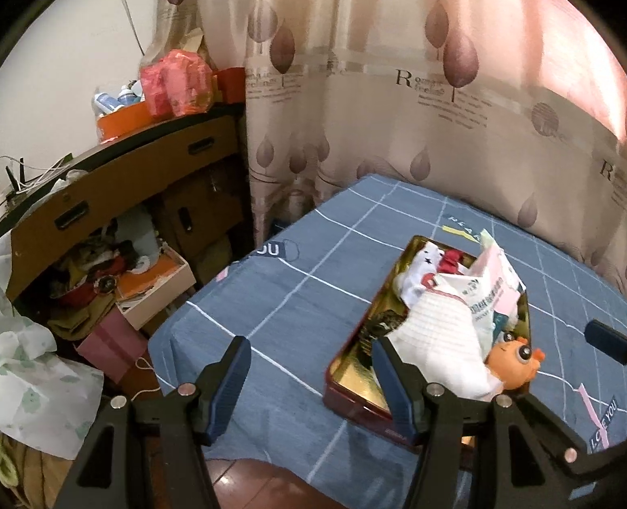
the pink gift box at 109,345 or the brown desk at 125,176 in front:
The brown desk
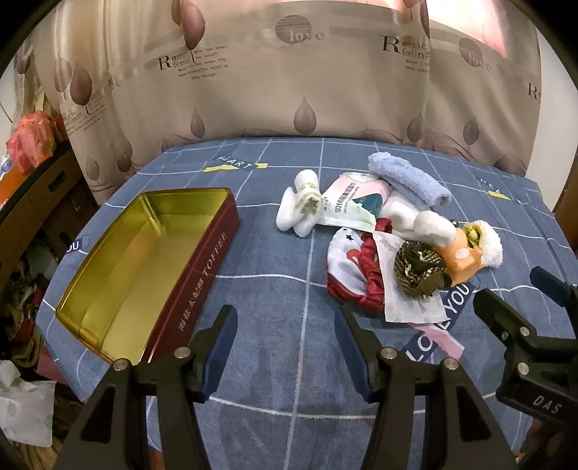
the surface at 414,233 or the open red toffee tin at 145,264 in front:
The surface at 414,233
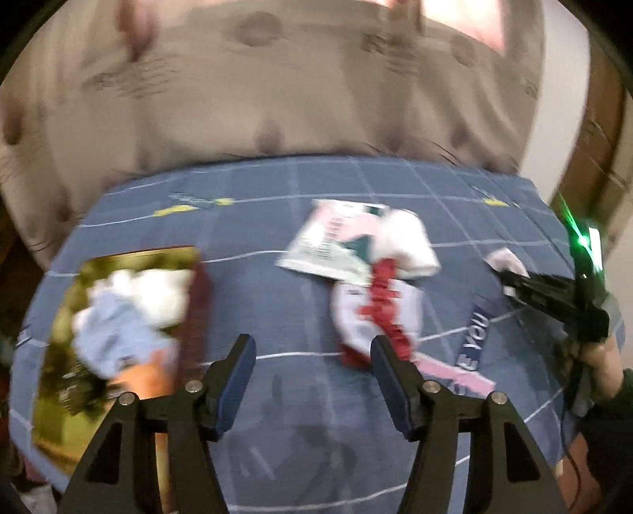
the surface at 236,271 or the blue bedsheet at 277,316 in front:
The blue bedsheet at 277,316
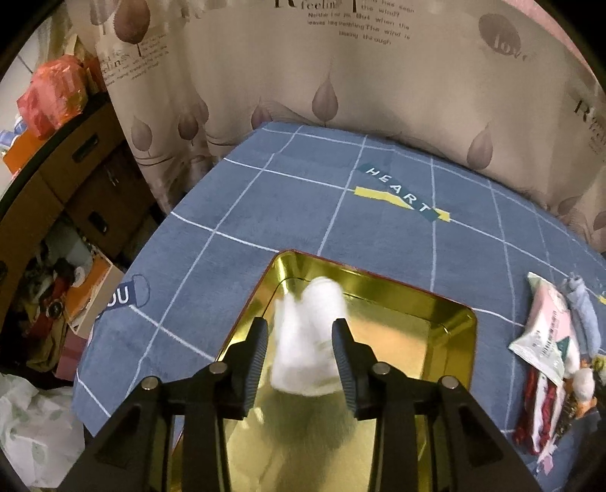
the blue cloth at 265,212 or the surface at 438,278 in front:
The surface at 438,278
